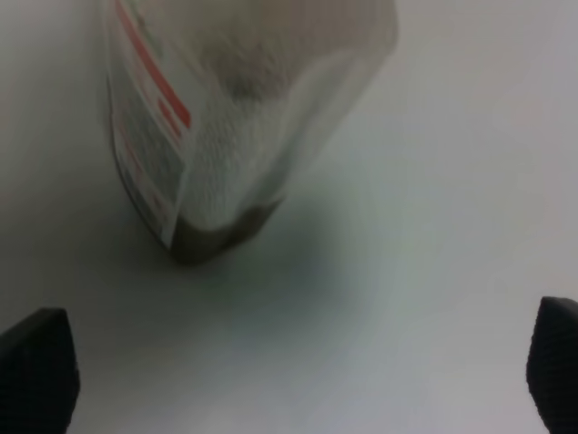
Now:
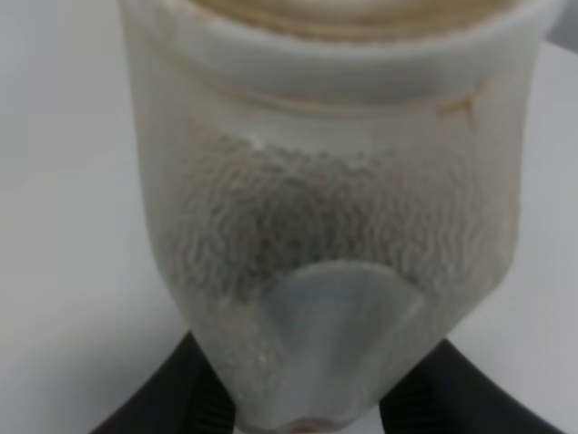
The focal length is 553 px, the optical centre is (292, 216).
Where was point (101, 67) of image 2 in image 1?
out of view
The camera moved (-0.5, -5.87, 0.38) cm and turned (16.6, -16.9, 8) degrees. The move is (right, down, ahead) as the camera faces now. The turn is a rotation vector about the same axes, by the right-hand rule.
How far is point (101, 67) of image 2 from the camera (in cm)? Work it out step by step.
Match in image 1: out of view, so can't triangulate
Depth by eye ≈ 35.0 cm
